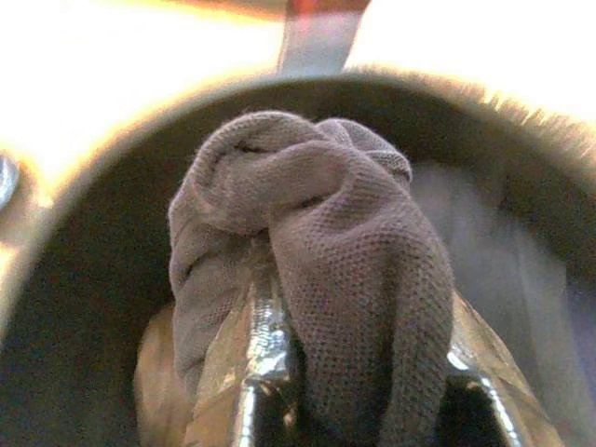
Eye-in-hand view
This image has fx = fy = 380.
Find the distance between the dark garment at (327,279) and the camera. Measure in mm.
57 millimeters
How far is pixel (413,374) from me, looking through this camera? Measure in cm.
5.3 centimeters
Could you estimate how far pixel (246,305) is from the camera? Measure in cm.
6.7 centimeters
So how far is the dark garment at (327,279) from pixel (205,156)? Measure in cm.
4.0 centimeters
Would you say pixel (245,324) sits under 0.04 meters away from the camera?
nope
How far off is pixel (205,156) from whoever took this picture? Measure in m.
0.080 meters
